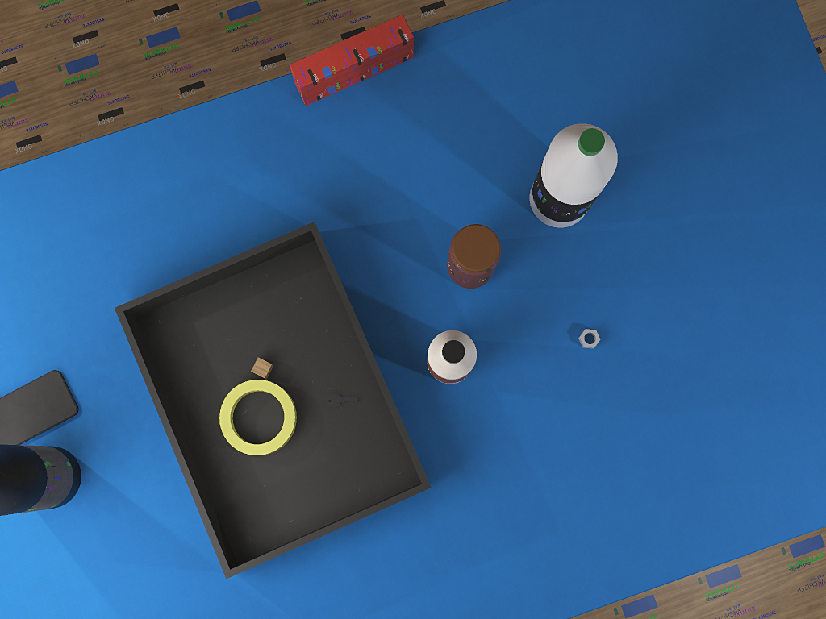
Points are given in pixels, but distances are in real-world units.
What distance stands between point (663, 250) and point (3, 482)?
3.114 feet

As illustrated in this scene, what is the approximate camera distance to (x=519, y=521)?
164.4 centimetres

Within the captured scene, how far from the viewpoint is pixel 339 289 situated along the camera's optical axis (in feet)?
5.282

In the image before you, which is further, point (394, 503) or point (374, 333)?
point (374, 333)

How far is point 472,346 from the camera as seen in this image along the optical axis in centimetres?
156.3

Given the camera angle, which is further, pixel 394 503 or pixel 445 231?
pixel 445 231

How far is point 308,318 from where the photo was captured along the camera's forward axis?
167.7 centimetres

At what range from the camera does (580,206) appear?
5.121 ft

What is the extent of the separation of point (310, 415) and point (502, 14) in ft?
2.155

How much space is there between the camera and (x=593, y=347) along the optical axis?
1662 mm

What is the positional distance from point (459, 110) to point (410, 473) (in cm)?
53.6

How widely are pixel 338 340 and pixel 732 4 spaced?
771mm

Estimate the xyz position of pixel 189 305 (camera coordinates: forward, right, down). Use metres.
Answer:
(1.680, -0.322, -0.006)

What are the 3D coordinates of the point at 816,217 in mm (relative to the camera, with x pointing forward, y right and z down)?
(1700, 588, -134)

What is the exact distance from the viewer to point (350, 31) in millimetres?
2617

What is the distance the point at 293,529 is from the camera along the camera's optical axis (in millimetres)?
1639

